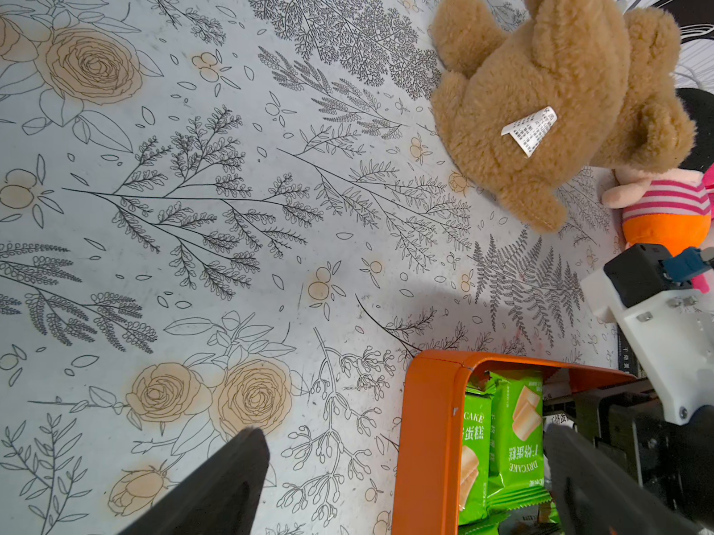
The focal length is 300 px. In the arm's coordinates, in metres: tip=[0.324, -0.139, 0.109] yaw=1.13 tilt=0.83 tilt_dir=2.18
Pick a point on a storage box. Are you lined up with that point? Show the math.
Storage box: pixel (440, 372)
Where the gripper would land if it went straight down: (320, 393)
Offset right in the picture ≈ 0.062 m
Offset up in the picture ≈ 0.012 m
Picture right, in the arm's axes = (cos(yaw), sin(yaw)) = (cos(1.13), sin(1.13)) = (0.427, 0.904)
Picture up, in the arm's axes = (-sin(yaw), cos(yaw)) = (-0.904, 0.427)
Move = offset right * picture right + offset up * picture up = 0.062 * (0.427, 0.904) + 0.012 * (-0.904, 0.427) = (0.016, 0.061) m
Goal = tip + move = (0.324, -0.139) + (0.016, 0.061) = (0.340, -0.078) m
Length of the move = sqrt(0.016^2 + 0.061^2) = 0.063 m
Lined up (within 0.02 m)? 0.063 >= 0.02, so no
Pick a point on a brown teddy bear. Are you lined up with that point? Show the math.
Brown teddy bear: pixel (559, 63)
Where the gripper would land if it went straight down: (320, 393)
Offset right in the picture ≈ 0.105 m
Offset up in the picture ≈ 0.179 m
Picture right, in the arm's axes = (cos(yaw), sin(yaw)) = (cos(1.13), sin(1.13)) = (0.427, 0.904)
Picture up, in the arm's axes = (-sin(yaw), cos(yaw)) = (-0.904, 0.427)
Move = offset right * picture right + offset up * picture up = 0.105 * (0.427, 0.904) + 0.179 * (-0.904, 0.427) = (-0.117, 0.171) m
Goal = tip + move = (0.324, -0.139) + (-0.117, 0.171) = (0.207, 0.032) m
Length of the move = sqrt((-0.117)^2 + 0.171^2) = 0.207 m
Lined up (within 0.02 m)? 0.207 >= 0.02, so no
